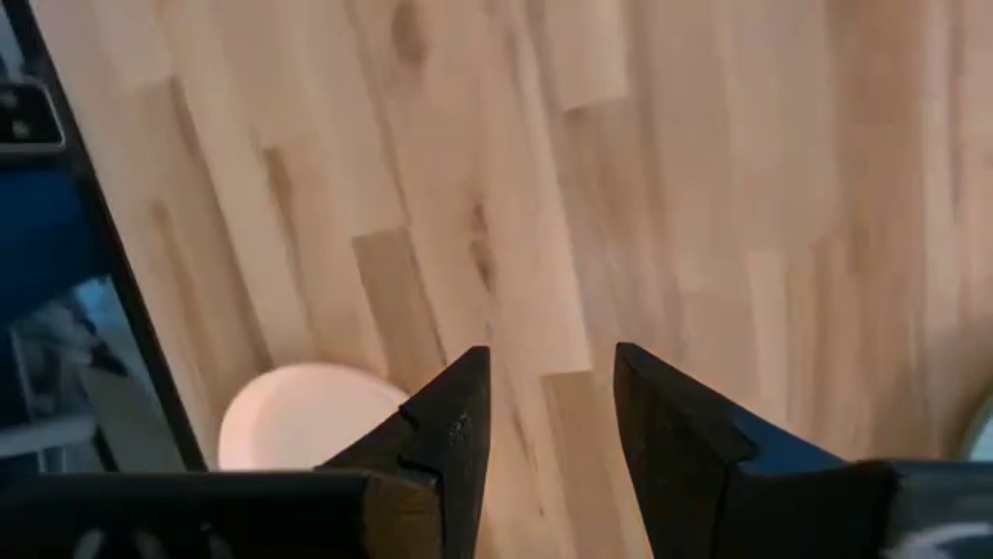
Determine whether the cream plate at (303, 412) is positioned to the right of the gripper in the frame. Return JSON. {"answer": false}
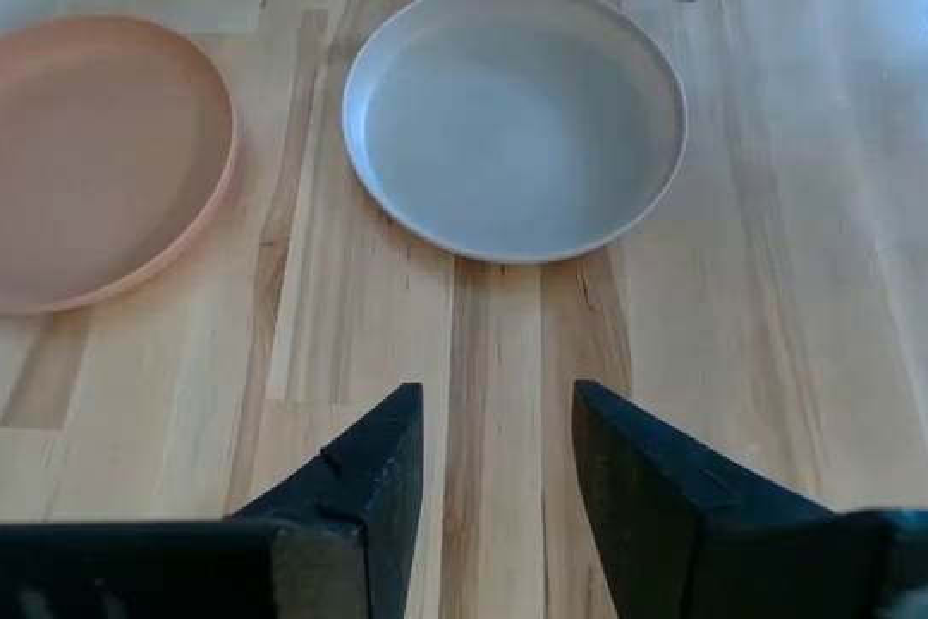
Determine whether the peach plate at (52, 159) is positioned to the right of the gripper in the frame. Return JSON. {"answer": false}
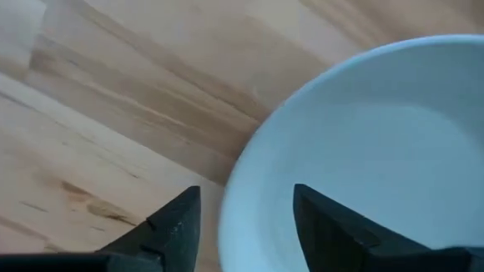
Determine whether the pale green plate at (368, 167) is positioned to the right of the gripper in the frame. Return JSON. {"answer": true}
